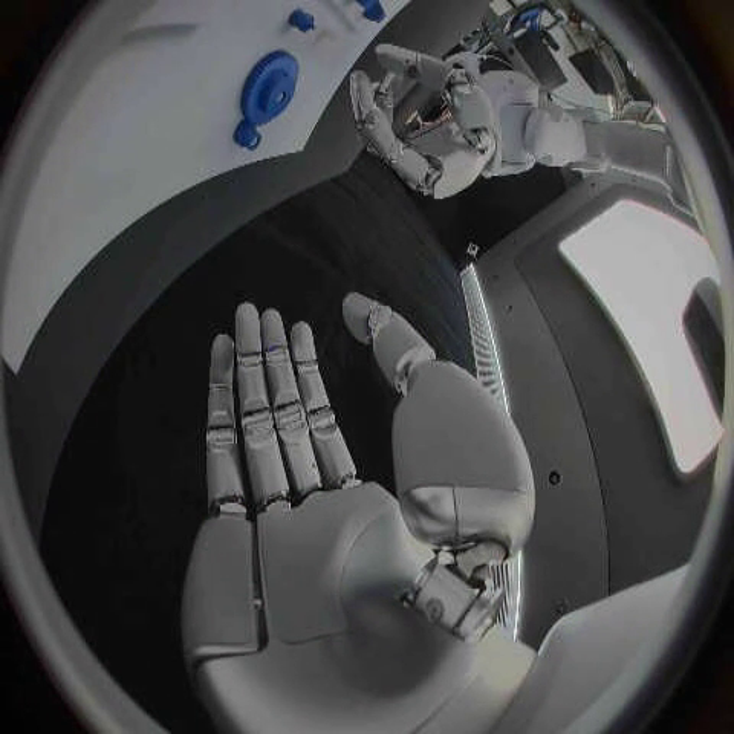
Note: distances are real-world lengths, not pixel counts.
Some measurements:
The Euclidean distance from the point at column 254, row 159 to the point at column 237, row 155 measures four centimetres.
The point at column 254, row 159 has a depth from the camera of eighteen centimetres.
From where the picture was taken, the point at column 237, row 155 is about fifteen centimetres away.
